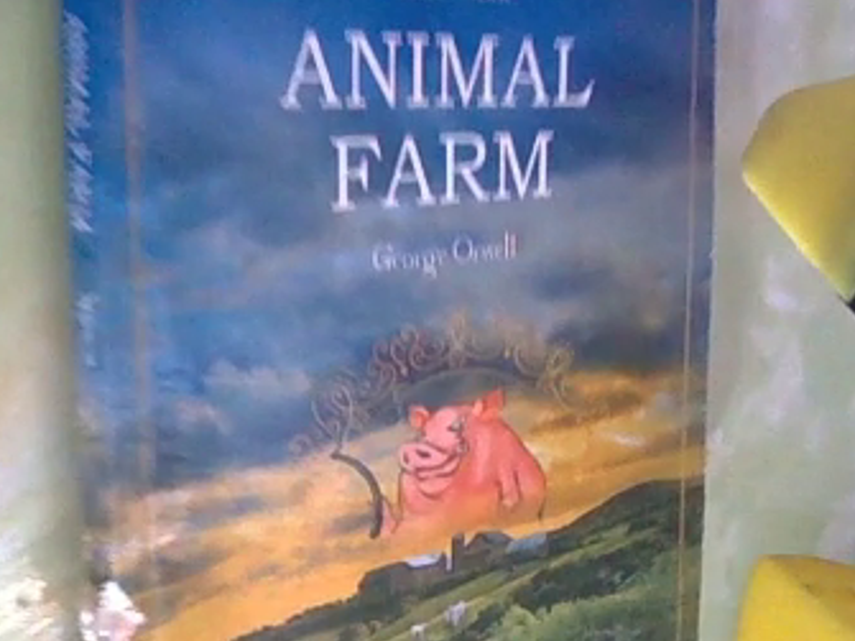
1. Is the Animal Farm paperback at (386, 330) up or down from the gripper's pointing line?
down
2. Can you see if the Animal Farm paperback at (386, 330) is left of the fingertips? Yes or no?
no
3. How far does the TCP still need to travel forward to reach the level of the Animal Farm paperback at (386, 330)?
91 mm
